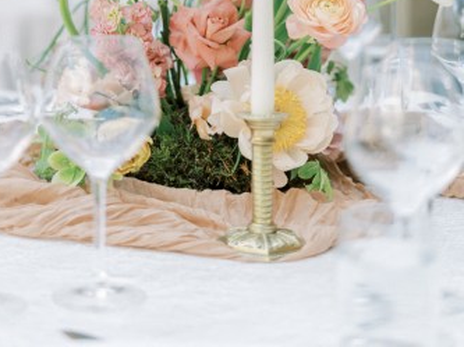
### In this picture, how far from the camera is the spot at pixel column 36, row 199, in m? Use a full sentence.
Measured from the camera, the spot at pixel column 36, row 199 is 1.841 m away.

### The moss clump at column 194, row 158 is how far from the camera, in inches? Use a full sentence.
The moss clump at column 194, row 158 has a depth from the camera of 73.6 in.

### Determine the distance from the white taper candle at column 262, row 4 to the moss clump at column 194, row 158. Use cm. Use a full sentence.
distance from the white taper candle at column 262, row 4 to the moss clump at column 194, row 158 is roughly 25.7 cm

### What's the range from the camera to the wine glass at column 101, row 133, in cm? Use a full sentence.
Looking through the camera, the wine glass at column 101, row 133 is about 160.7 cm away.

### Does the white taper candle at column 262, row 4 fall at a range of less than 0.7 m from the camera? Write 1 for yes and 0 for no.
0

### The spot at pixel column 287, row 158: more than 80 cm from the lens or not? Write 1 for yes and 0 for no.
1

